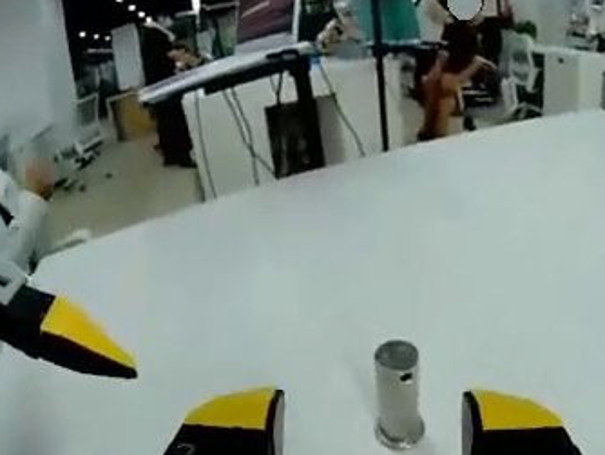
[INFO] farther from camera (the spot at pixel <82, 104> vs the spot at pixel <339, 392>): the spot at pixel <82, 104>
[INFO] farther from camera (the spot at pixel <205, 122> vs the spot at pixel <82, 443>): the spot at pixel <205, 122>
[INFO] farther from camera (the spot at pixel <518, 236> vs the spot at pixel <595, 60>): the spot at pixel <595, 60>
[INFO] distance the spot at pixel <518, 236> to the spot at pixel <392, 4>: 158cm
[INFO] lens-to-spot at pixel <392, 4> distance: 151cm
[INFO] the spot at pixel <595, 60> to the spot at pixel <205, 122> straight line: 316cm
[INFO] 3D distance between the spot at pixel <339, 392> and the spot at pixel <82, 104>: 452cm
